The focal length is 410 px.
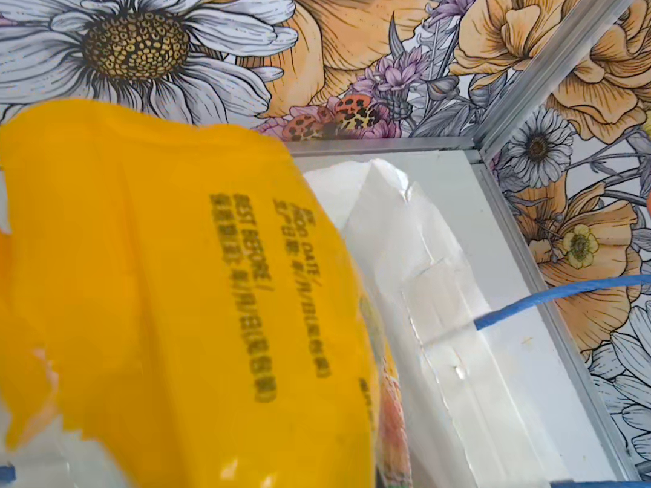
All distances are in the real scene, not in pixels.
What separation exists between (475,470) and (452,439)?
0.019 meters

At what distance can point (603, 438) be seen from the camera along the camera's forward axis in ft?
1.734

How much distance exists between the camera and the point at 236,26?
0.452 meters

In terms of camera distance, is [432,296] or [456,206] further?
[456,206]

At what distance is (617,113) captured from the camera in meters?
0.551

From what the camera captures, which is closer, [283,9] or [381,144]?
[283,9]

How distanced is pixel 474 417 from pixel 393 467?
0.472ft

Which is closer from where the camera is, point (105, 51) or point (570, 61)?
point (105, 51)

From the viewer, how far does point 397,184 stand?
226 millimetres

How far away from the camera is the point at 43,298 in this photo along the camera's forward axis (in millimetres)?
71

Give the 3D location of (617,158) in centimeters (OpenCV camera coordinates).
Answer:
(40.7, -11.1, 55.6)

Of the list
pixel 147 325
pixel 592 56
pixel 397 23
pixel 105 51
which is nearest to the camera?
pixel 147 325

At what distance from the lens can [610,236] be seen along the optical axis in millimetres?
575

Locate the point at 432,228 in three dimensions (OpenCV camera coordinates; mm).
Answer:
(58, -8, 217)

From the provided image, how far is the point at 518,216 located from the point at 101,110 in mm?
753

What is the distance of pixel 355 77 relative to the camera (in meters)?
0.558

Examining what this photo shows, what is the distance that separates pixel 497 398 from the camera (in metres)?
0.202

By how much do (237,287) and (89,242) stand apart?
26 millimetres

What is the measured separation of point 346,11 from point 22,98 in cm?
36.4

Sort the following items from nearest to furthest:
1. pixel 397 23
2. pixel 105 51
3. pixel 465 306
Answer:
pixel 465 306 < pixel 105 51 < pixel 397 23

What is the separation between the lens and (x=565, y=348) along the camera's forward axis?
597 mm

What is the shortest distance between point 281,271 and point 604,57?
2.210 ft

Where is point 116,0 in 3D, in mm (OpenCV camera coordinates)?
(-196, -213, 398)
